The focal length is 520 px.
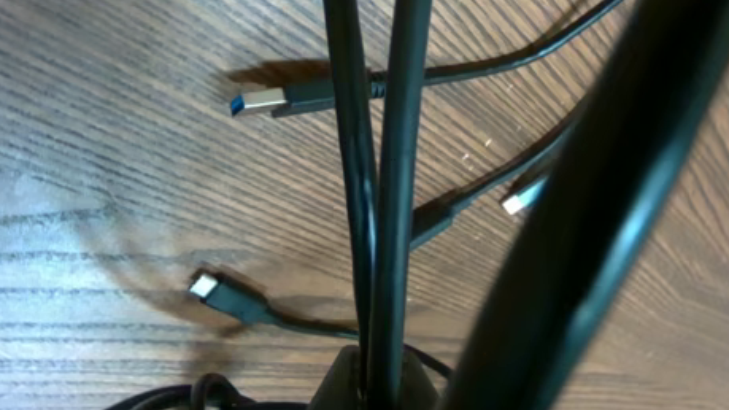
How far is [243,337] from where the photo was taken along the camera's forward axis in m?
0.21

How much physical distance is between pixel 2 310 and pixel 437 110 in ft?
0.50

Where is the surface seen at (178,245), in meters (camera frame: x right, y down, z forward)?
(-0.061, 0.013, 0.173)

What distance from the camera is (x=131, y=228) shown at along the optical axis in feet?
0.53

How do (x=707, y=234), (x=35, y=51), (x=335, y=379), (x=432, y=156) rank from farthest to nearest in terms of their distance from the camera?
(x=707, y=234) > (x=432, y=156) > (x=35, y=51) > (x=335, y=379)

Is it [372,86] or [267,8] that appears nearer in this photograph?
[267,8]

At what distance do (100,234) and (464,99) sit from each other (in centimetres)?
12.9

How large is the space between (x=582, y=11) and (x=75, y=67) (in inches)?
6.57

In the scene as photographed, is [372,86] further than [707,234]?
No

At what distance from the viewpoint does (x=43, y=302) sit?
0.17 meters

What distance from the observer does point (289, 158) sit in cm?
17.1

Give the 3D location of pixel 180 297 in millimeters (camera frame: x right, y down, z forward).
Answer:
(-64, 32, 184)

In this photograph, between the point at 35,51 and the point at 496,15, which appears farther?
the point at 496,15

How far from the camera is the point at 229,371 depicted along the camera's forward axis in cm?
21.4

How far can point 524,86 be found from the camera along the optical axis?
0.637ft

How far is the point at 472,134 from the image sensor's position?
19.7 cm

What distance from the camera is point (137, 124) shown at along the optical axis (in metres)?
0.15

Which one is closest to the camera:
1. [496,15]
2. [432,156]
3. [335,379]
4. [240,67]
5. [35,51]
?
[335,379]

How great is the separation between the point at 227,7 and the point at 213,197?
0.197ft

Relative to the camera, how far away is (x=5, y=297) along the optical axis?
16.0 cm

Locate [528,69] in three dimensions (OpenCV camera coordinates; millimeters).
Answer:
(61, -51, 190)

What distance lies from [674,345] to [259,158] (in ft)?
1.25

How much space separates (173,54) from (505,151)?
13.0cm
